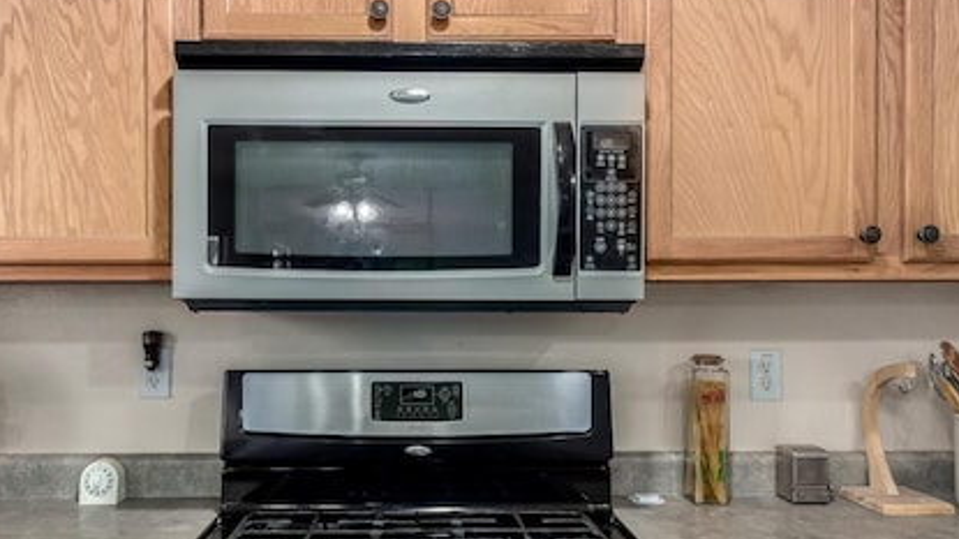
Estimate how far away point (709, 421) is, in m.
1.631
